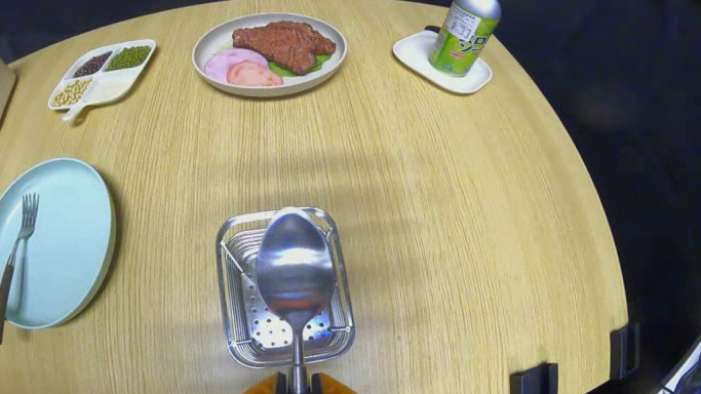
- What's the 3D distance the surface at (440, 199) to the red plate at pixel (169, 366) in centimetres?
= Not in this picture
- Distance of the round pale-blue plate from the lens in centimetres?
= 26.2
